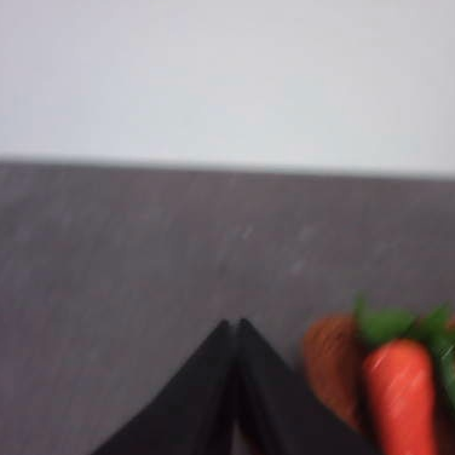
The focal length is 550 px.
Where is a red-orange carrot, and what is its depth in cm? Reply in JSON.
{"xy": [399, 368], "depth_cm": 33.2}
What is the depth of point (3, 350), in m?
0.430
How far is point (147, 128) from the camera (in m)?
0.773
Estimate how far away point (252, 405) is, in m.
0.091
